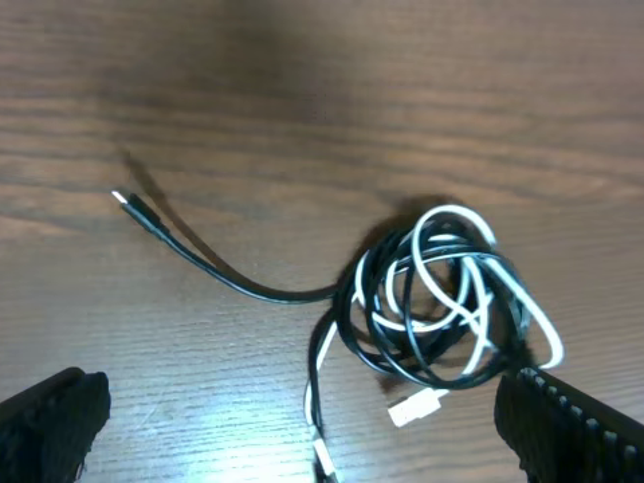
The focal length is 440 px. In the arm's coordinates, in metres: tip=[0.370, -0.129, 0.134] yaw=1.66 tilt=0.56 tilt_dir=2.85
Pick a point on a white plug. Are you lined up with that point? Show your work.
White plug: at (417, 411)
Spot straight below the gripper: (242, 318)
Gap right in the picture: about 0.092 m
Gap up in the picture: about -0.048 m
Picture right, in the arm's axes = (cos(yaw), sin(yaw)) = (cos(1.66), sin(1.66)) = (-0.089, 0.996)
Picture up, in the arm's axes = (-sin(yaw), cos(yaw)) = (-0.996, -0.089)
Move = gap right * picture right + gap up * picture up = 0.092 * (-0.089, 0.996) + (-0.048) * (-0.996, -0.089) = (0.040, 0.096) m
New position = tip + move = (0.370, -0.129) + (0.040, 0.096) = (0.410, -0.033) m
Length of the move = sqrt(0.040^2 + 0.096^2) = 0.104 m
Lined up (within 0.02 m)? 0.104 >= 0.02, so no
